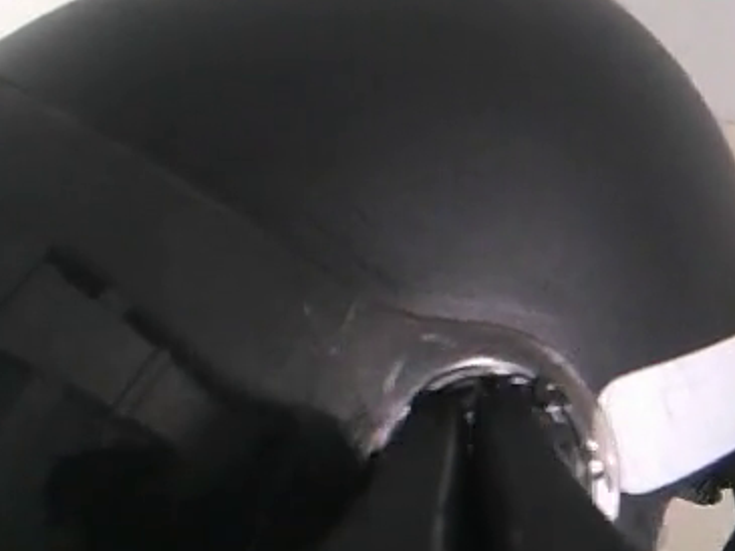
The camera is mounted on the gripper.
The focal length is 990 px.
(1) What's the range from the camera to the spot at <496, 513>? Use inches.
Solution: The spot at <496, 513> sits about 3.6 in away.
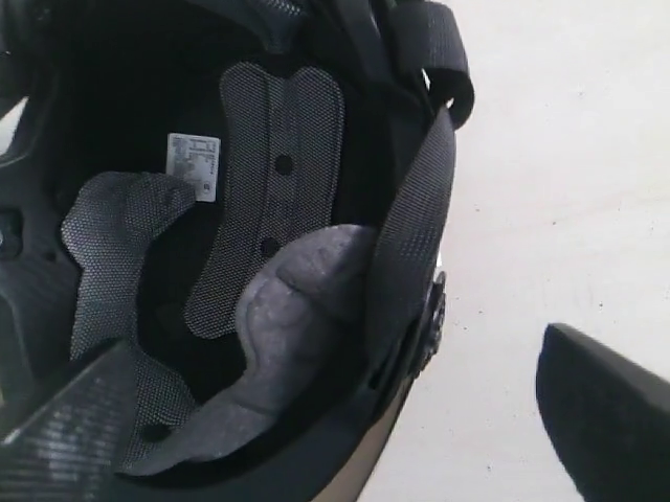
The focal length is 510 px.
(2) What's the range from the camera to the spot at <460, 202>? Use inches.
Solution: The spot at <460, 202> sits about 12.5 in away.
